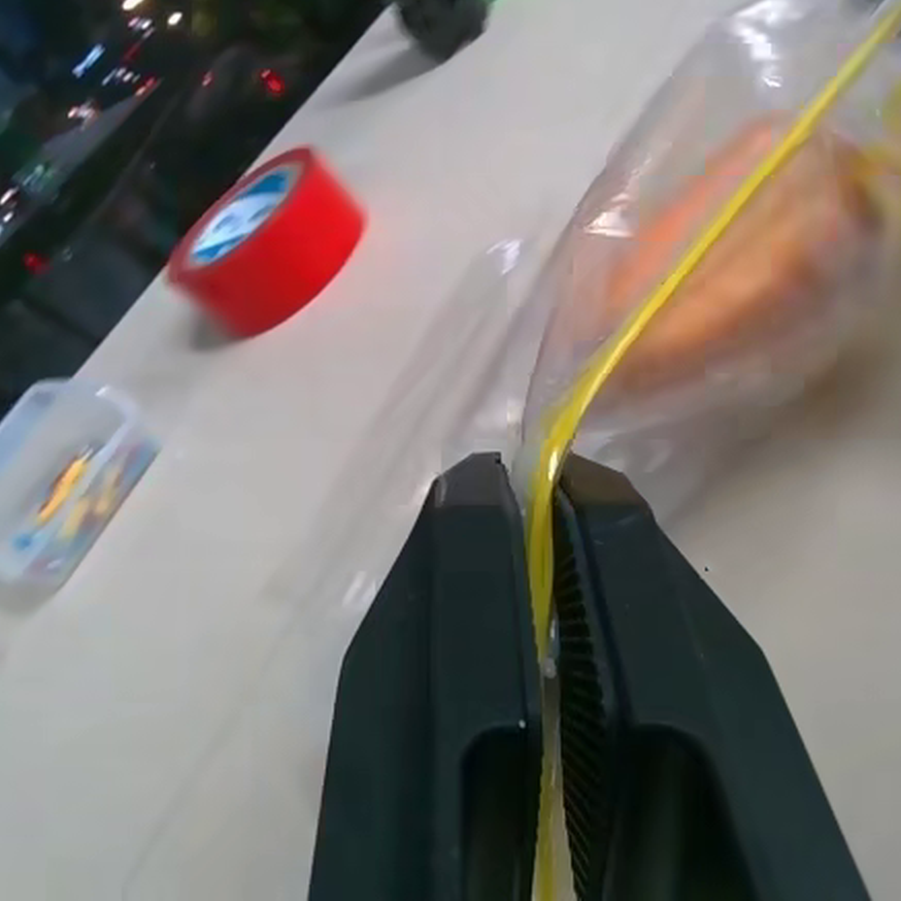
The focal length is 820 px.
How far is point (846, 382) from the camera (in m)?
0.193
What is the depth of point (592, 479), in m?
0.085
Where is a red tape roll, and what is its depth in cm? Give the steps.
Location: (269, 246)
Edge pixels: (205, 308), (333, 180)
Span in pixels = sqrt((333 - 205)**2 + (308 - 180)**2) = 181 px
True span ~ 9.8 cm
Distance = focal length * true span / span in pixels = 820 * 9.8 / 181 = 44.4 cm
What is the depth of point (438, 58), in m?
0.562
